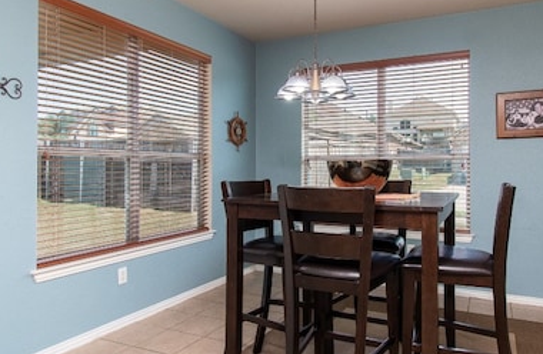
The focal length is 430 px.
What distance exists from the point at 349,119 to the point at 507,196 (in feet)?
8.77

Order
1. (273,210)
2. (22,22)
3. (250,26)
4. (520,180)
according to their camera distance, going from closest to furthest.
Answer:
(273,210)
(22,22)
(520,180)
(250,26)

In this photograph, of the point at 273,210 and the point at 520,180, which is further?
the point at 520,180

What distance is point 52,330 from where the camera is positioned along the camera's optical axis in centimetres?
263

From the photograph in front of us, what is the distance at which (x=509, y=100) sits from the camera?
11.8 ft

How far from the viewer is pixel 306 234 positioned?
169 centimetres

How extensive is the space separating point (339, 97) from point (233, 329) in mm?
1539

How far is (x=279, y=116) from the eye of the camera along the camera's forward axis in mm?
4666

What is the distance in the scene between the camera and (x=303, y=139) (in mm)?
4554

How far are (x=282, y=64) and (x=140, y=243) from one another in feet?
8.02

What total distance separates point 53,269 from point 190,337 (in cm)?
96

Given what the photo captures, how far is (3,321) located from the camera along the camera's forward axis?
2.38 m

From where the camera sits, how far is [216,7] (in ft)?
12.2

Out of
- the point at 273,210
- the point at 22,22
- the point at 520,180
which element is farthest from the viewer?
the point at 520,180

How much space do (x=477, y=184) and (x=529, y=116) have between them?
27.6 inches

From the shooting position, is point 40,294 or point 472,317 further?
point 472,317

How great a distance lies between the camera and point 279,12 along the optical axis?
3.83m

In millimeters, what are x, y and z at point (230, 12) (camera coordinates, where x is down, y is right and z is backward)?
(-1473, -357, -3832)

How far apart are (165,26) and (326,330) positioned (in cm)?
265

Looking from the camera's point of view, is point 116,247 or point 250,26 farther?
point 250,26

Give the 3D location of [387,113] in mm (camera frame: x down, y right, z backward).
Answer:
(-623, 1141, -4156)

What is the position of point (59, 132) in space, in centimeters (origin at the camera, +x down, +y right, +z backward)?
(-28, -133, -274)

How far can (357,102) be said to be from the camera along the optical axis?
4296mm
